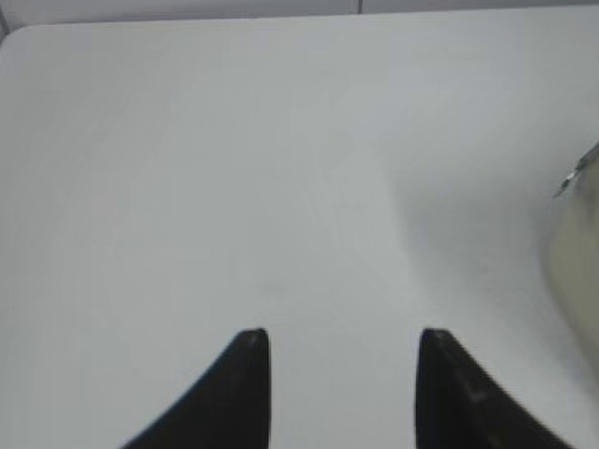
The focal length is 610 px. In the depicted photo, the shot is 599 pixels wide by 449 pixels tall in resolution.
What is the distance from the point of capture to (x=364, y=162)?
0.528 m

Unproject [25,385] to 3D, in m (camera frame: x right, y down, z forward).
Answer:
(-0.174, 0.102, 0.403)

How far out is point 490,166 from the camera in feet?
1.719

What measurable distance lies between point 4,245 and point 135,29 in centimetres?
29.8

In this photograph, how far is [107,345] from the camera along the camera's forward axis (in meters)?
0.420

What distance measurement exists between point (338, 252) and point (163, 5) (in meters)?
0.381

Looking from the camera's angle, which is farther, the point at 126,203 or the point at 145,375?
the point at 126,203

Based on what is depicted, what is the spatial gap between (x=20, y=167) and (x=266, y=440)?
0.484m

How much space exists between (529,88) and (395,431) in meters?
0.376

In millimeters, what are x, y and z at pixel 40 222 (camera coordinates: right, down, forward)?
(-203, -2, 491)

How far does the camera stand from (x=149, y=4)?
67.3cm

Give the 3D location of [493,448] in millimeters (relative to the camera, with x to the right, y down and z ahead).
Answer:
(24, 28, 77)

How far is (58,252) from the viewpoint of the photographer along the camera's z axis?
1.546ft

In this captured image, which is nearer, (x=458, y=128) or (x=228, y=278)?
(x=228, y=278)

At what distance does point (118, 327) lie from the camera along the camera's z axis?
429 mm

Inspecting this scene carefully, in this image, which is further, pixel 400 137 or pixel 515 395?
pixel 400 137

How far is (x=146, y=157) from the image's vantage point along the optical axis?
0.537 m

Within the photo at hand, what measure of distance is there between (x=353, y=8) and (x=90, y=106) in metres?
0.319

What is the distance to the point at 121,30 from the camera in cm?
66.3

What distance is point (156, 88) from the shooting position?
598mm

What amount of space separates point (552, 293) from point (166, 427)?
409mm
